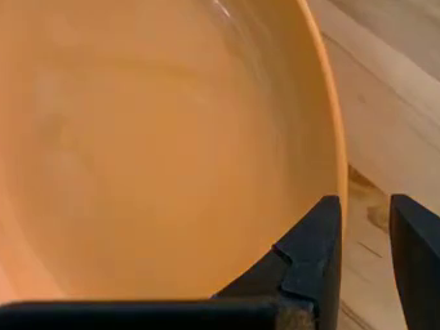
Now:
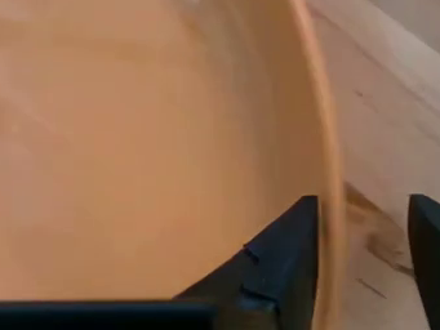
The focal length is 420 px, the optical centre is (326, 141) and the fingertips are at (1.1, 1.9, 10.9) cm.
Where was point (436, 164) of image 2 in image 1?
[418, 150]
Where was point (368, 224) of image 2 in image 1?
[367, 199]
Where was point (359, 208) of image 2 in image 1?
[360, 186]
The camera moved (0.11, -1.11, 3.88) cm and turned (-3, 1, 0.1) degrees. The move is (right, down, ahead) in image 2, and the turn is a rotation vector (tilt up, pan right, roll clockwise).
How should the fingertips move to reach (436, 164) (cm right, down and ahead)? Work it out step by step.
Same point in image 1: (418, 150)
Lens distortion: small
With the camera's turn undone = (418, 150) rotated by (3, -1, -0.1) degrees = (410, 128)
Parallax in y = 128 − 164 = -36 px
Pixels from centre = 128 − 141 = -13 px
Depth = (focal length × move down − pixels from centre × move ahead) ÷ parallax = (420 × (-1.11) − (-13) × 3.88) ÷ (-36) = (-466.2 − (-50.44)) ÷ (-36) = -415.76 ÷ (-36) = 11.5 cm
Right of the camera = (x − centre x) × depth ÷ focal length = (436 − 326) × 11.5 ÷ 420 = 3.0 cm
Down from the camera = (y − centre y) × depth ÷ focal length = (164 − 141) × 11.5 ÷ 420 = 0.6 cm
From the fingertips = (right, down, depth) − fingertips = (3.0, 0.6, 11.5) − (1.1, 1.9, 10.9) = (1.9, -1.3, 0.6) cm
Would closing now pinch that exact spot? maybe
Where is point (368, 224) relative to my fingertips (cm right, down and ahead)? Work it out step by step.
Same point in image 1: (367, 199)
Lens distortion: small
With the camera's turn undone = (367, 199) rotated by (3, -1, -0.1) degrees = (359, 177)
Parallax in y = 177 − 224 = -47 px
Pixels from centre = 177 − 141 = 36 px
Depth = (focal length × move down − pixels from centre × move ahead) ÷ parallax = (420 × (-1.11) − 36 × 3.88) ÷ (-47) = (-466.2 − 139.68) ÷ (-47) = -605.88 ÷ (-47) = 12.9 cm
Right of the camera = (x − centre x) × depth ÷ focal length = (368 − 326) × 12.9 ÷ 420 = 1.3 cm
Down from the camera = (y − centre y) × depth ÷ focal length = (224 − 141) × 12.9 ÷ 420 = 2.5 cm
From the fingertips = (right, down, depth) − fingertips = (1.3, 2.5, 12.9) − (1.1, 1.9, 10.9) = (0.2, 0.6, 2.0) cm
Would closing now pinch that exact spot? no
